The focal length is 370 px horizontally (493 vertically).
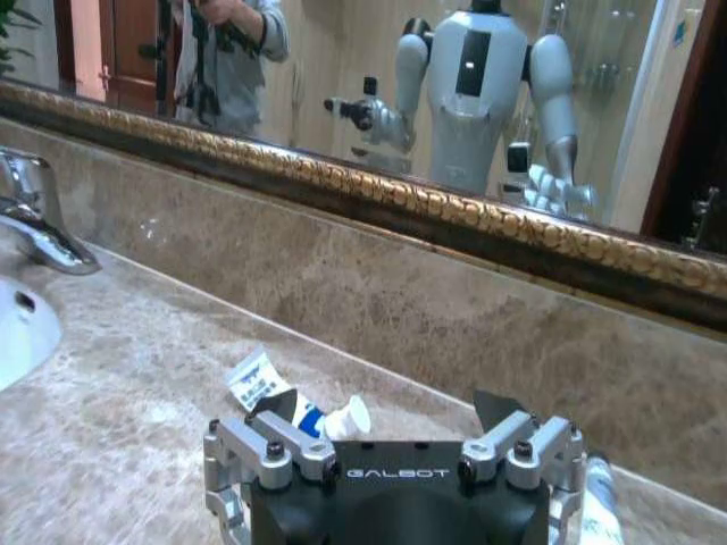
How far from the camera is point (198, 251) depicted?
541mm

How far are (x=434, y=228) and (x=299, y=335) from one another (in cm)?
21.2

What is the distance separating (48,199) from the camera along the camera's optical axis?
0.527 m

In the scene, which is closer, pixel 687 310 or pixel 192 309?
pixel 687 310

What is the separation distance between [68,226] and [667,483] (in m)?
0.891

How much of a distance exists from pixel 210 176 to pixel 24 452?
0.313 metres

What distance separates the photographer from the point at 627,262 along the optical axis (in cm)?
33.9

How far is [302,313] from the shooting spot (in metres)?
0.493

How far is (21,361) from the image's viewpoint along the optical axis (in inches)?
14.97

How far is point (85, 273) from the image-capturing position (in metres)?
0.539

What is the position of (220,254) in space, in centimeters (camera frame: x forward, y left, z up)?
(52.7, 20.8, 2.7)

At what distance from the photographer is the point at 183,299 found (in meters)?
0.526

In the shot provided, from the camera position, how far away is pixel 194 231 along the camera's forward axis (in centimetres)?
53.7

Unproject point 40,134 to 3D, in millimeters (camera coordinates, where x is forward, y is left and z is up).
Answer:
(618, 548, 184)

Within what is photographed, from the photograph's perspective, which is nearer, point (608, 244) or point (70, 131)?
point (608, 244)

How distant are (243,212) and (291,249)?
0.080m

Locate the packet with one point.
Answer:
(298,401)

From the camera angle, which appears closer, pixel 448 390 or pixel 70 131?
pixel 448 390
